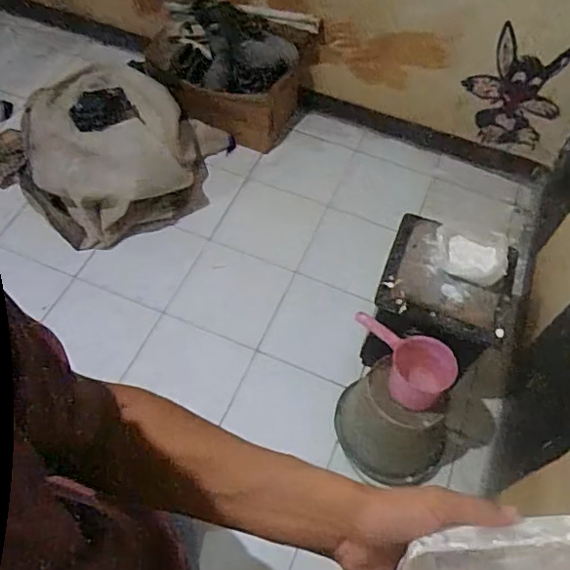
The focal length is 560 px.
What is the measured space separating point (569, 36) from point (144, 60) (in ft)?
4.316

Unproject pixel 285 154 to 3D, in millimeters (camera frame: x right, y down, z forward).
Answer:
(2, -435, 1873)

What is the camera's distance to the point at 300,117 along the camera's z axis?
6.278ft

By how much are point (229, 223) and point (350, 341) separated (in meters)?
0.528

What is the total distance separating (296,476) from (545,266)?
132.9cm

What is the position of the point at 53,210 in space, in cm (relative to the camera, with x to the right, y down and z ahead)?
(-65.6, -21.1, 158.9)

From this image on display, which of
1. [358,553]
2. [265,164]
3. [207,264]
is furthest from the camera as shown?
[265,164]

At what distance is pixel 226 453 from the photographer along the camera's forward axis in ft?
1.425

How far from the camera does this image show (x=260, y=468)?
43.0 centimetres

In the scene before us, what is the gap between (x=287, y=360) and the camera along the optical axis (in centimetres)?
155.4

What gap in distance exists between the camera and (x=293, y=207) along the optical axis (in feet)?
5.896

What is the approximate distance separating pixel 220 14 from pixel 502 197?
1.086 meters

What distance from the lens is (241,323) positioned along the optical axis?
1.601 m

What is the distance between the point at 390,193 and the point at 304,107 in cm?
42.4

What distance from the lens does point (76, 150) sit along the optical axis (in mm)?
1487

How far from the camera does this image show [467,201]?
191.3 centimetres

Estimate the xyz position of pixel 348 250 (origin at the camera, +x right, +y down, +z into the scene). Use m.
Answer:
(0.198, -0.107, 1.736)

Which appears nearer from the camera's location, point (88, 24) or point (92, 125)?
point (92, 125)

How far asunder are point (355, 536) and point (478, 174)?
173.5cm

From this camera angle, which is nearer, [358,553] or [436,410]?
[358,553]

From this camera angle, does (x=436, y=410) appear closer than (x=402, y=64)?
Yes

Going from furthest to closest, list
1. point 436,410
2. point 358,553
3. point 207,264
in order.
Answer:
point 207,264 > point 436,410 > point 358,553

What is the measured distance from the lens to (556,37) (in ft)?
5.541
